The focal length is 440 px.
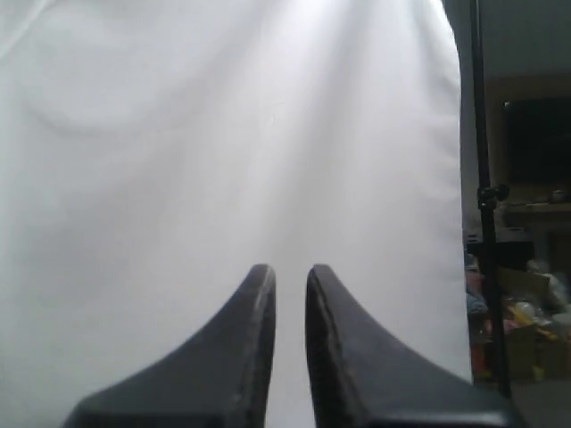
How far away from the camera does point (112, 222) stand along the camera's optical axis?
0.74 meters

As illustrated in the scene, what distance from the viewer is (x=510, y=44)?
12.695ft

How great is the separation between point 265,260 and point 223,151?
196 mm

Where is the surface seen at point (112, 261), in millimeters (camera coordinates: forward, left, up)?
(742, 289, -110)

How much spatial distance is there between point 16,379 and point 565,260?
4.21 meters

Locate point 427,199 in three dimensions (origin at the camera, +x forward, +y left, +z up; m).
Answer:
(0.719, -0.233, -0.005)

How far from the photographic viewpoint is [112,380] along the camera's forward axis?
29.08 inches

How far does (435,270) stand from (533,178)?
12.045 feet

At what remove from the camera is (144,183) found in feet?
2.43

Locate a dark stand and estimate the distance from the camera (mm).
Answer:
(486, 196), 742 mm

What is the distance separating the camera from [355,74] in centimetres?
73.3

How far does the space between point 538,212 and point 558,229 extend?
214 millimetres

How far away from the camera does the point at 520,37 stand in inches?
151.97

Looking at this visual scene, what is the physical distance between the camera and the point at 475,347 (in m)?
3.08

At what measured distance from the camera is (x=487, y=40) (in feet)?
12.75
